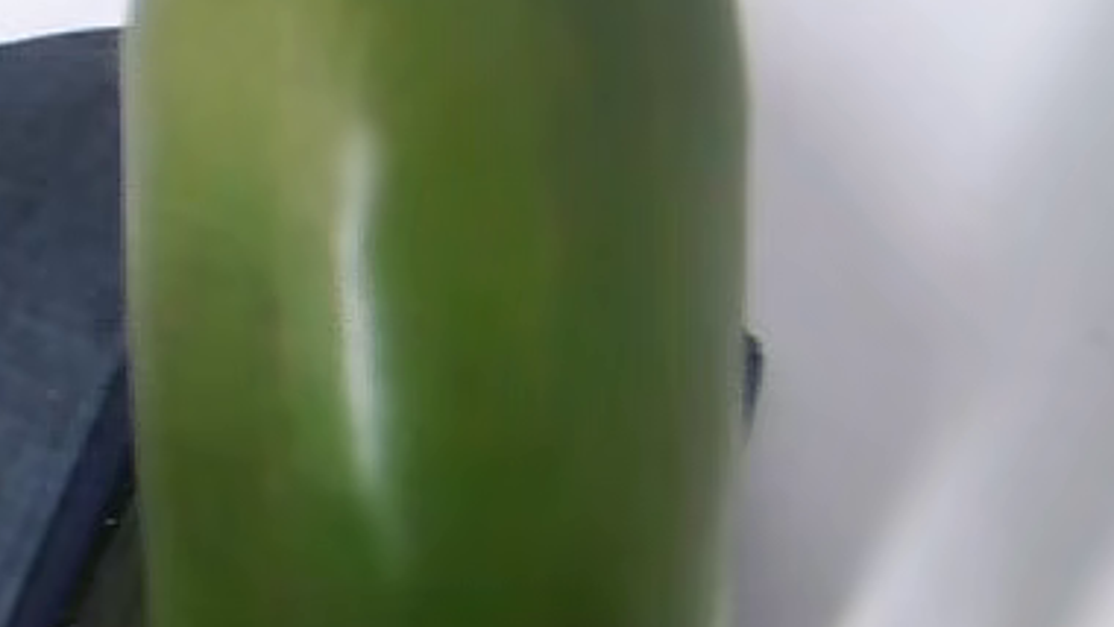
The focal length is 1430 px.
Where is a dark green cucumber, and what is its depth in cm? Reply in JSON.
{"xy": [438, 150], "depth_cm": 8.2}
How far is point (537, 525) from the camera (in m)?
0.088
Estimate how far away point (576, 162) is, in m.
0.084
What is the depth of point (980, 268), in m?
0.322
